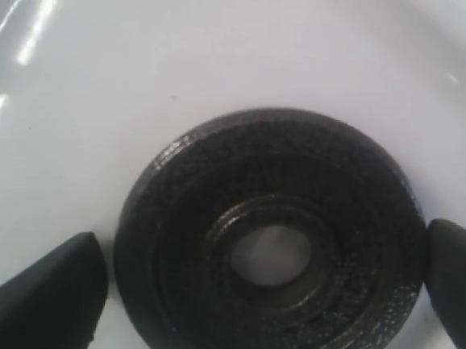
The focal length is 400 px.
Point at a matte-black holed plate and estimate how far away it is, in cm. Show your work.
Position in the image: (185, 242)
Edges: (114, 248), (423, 248)
Size in the image = 423 − 114 = 309 px
Physical size ≈ 8.1 cm
Distance from the camera = focal length × physical size ÷ size in the image = 400 × 8.1 ÷ 309 = 10.5 cm
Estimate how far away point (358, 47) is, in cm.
11.0
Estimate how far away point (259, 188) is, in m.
0.101
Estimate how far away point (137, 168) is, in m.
0.114
